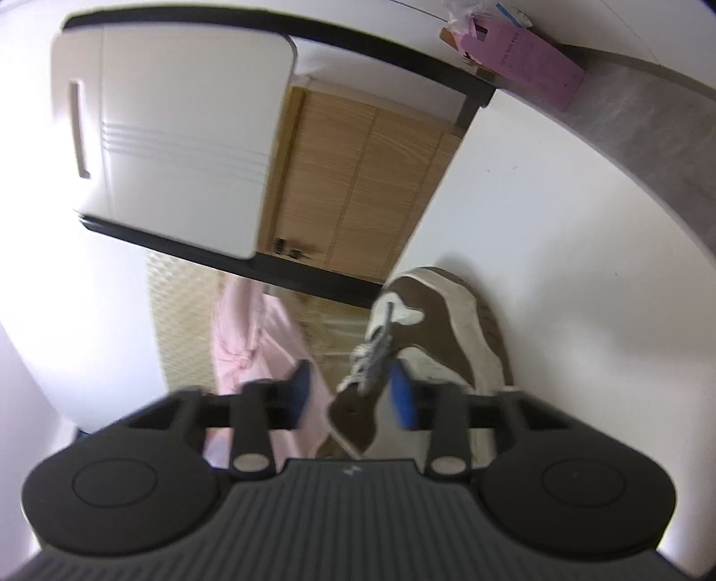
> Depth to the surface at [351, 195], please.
69.9 centimetres
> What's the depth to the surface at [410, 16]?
76.9 centimetres
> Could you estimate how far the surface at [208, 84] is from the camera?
27.0 centimetres
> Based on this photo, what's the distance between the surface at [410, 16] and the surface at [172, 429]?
114.8 centimetres
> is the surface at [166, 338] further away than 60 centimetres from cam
yes
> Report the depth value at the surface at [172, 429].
6.3 centimetres
